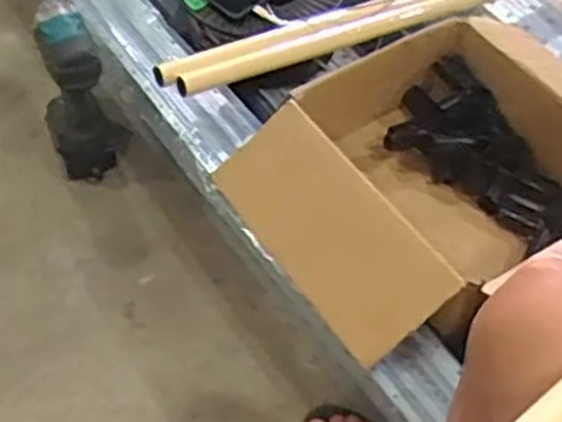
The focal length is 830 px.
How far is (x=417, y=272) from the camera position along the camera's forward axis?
89.2cm

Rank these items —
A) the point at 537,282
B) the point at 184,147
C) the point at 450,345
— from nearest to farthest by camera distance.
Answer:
1. the point at 537,282
2. the point at 450,345
3. the point at 184,147

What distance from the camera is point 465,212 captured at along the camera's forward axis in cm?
104.1

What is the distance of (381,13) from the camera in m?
1.07

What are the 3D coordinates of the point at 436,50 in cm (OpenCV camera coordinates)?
(19.8, -20.6, 108.2)

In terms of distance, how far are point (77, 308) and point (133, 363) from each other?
0.359ft

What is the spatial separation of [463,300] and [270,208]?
0.791ft

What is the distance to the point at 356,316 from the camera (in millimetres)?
937

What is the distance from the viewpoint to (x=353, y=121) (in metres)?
1.18

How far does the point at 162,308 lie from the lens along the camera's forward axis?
104.0 cm

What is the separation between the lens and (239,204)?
97.2 cm

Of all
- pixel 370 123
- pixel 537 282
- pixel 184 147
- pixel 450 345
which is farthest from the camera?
pixel 370 123

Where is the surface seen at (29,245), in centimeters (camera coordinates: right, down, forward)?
(-34.0, 4.7, 110.6)

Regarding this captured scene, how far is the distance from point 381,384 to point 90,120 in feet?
1.63

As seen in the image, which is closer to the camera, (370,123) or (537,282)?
(537,282)

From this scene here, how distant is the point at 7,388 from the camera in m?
1.00

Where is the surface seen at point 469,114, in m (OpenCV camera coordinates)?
(0.237, -0.122, 1.069)

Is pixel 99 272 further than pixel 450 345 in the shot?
Yes

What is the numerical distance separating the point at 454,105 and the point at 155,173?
407 millimetres

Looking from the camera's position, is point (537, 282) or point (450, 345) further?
point (450, 345)

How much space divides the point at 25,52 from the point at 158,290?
46.0 centimetres

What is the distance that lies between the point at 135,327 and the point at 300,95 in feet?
1.19

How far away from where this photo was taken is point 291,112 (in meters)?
0.94
